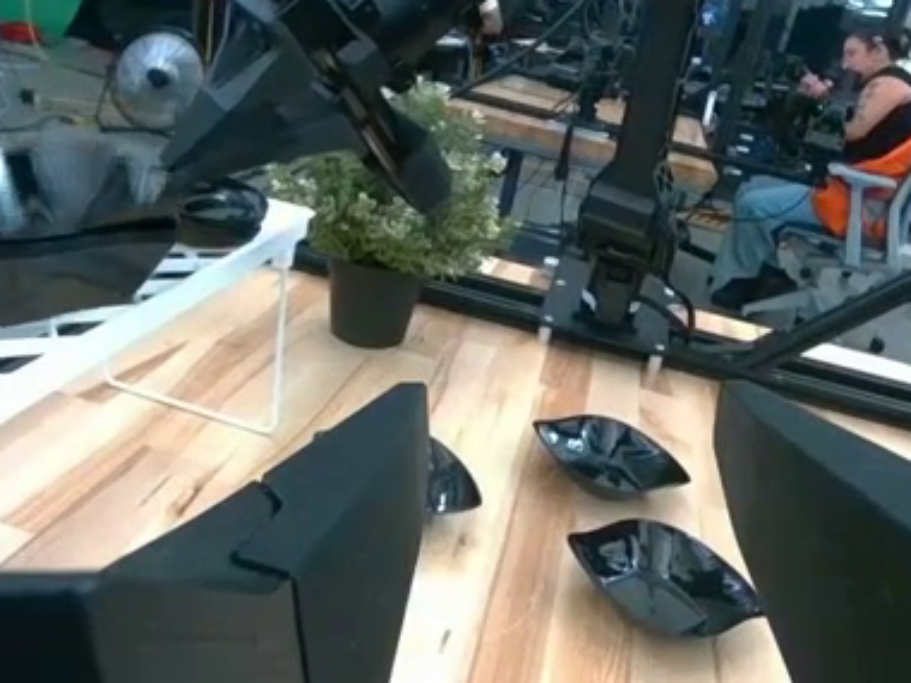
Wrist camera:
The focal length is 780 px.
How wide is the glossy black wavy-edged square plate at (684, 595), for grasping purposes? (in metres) about 0.087 m
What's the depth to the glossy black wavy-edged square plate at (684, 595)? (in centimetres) about 42.3 cm
